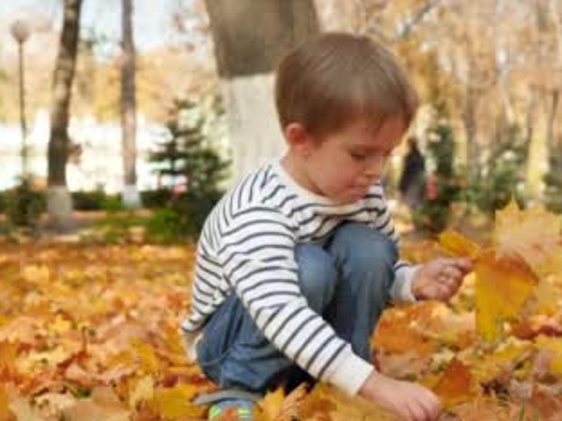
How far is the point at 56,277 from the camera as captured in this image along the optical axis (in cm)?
824

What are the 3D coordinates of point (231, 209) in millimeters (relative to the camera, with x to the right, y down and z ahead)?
(-112, -2, 2591)

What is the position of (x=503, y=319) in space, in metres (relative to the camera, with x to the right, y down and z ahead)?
(0.46, 0.23, 2.42)

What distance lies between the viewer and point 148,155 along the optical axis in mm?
16165

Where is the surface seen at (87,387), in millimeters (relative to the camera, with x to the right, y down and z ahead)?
(-555, 508, 3278)

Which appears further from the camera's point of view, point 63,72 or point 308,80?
point 63,72

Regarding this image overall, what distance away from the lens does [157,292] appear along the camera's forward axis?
671 centimetres

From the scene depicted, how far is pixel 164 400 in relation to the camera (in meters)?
2.54

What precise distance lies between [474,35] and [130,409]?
31.7 meters

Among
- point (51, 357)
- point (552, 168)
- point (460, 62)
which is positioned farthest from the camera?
point (460, 62)

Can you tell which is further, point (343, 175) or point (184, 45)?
point (184, 45)

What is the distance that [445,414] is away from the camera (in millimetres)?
2569

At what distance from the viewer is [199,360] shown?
9.41ft

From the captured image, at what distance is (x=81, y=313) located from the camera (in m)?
5.39

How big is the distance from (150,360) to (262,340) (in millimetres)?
887

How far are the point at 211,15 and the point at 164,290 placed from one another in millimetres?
2506

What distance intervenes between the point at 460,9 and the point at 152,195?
17.6 meters

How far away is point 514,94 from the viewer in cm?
4369

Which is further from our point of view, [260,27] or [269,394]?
[260,27]

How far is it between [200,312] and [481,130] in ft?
152

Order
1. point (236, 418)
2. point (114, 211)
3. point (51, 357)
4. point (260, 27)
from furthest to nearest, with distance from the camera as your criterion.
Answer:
point (114, 211)
point (260, 27)
point (51, 357)
point (236, 418)

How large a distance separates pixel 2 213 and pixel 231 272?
51.3ft

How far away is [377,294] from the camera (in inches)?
106
